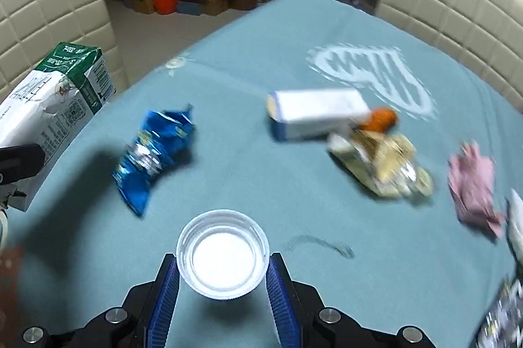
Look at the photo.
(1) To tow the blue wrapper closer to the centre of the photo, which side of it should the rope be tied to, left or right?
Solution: Right.
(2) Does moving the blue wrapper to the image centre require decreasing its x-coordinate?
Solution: No.
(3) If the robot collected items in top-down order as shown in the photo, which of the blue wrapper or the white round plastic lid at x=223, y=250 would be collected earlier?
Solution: The blue wrapper.
